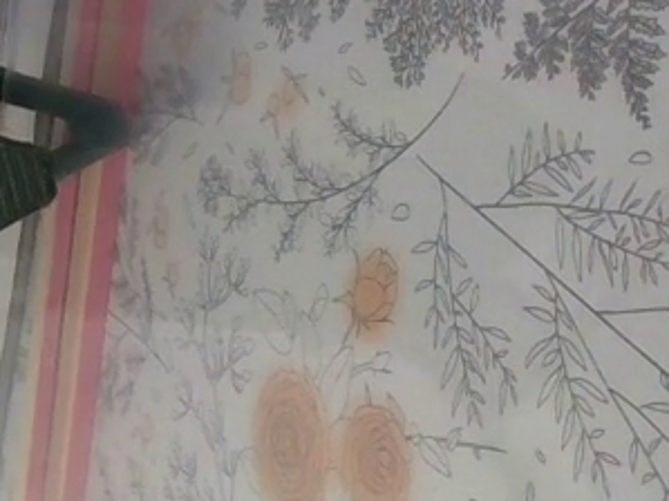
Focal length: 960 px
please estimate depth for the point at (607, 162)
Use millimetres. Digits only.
166

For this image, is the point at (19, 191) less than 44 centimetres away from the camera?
yep

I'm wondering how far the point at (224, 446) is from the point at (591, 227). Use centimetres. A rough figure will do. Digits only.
16

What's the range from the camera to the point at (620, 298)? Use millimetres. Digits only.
162

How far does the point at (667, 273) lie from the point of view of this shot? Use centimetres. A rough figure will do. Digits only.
15

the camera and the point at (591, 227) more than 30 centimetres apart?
nope

